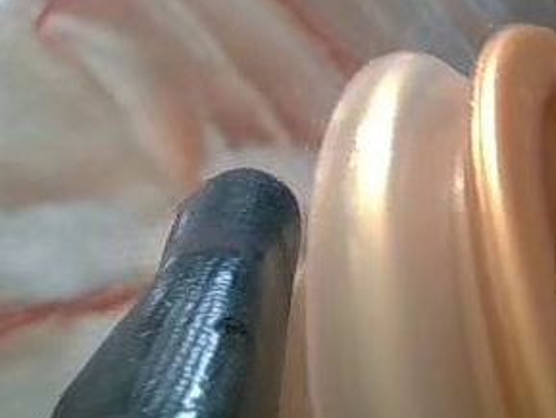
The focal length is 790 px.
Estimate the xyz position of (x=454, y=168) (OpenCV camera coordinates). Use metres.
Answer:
(0.023, -0.005, 0.098)

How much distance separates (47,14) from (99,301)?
0.068 meters

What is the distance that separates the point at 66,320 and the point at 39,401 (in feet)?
0.050

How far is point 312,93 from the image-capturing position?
21.7 cm

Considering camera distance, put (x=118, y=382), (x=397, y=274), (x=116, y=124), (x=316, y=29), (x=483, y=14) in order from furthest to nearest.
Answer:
(x=483, y=14)
(x=316, y=29)
(x=116, y=124)
(x=397, y=274)
(x=118, y=382)

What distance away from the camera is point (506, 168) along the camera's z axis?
3.64 inches

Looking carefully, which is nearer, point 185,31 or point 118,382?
point 118,382

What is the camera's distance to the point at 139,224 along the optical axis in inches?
6.11

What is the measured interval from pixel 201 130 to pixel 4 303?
6.5 cm

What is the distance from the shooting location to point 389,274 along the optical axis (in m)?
0.087

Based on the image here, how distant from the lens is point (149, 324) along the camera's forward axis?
74 mm

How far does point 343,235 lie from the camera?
0.090 meters

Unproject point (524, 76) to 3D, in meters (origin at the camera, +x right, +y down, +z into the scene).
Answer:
(0.037, -0.020, 0.114)

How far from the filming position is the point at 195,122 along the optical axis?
0.181m

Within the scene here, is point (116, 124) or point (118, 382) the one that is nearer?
point (118, 382)

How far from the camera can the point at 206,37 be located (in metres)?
0.201

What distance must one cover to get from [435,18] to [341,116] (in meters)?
0.210

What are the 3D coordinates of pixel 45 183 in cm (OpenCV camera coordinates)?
(-4.1, -0.5, 14.7)

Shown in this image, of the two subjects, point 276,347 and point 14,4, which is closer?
point 276,347

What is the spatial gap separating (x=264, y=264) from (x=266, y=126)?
0.351 feet

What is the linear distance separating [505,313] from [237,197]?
40 millimetres

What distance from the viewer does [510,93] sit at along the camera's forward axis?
10.8cm

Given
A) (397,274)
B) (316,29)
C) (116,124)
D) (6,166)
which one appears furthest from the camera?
(316,29)
